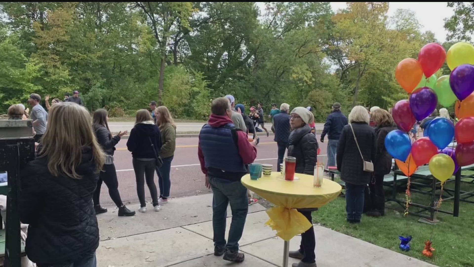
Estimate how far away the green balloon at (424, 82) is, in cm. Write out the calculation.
Opposite edges: (415, 89), (436, 76)
Actual span ≈ 35.7 cm
Span in the image = √((436 - 415)² + (89 - 76)²) = 25 px
Focal length ≈ 330 px
Distance = focal length · actual span / span in the image = 330 · 35.7 / 25 = 471.2 cm
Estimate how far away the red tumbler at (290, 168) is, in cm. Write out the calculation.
Opposite edges: (290, 156), (289, 180)
Actual span ≈ 24.5 cm
Span in the image = √((290 - 289)² + (180 - 156)²) = 24 px
Distance = focal length · actual span / span in the image = 330 · 24.5 / 24 = 336.9 cm
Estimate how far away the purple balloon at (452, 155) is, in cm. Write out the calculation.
Opposite edges: (440, 150), (455, 173)
Actual span ≈ 38.6 cm
Span in the image = √((455 - 440)² + (173 - 150)²) = 27 px
Distance = focal length · actual span / span in the image = 330 · 38.6 / 27 = 471.8 cm
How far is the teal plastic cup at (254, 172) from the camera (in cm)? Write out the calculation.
Opposite edges: (255, 163), (255, 180)
Actual span ≈ 17.1 cm
Span in the image = 180 - 163 = 17 px
Distance = focal length · actual span / span in the image = 330 · 17.1 / 17 = 331.9 cm
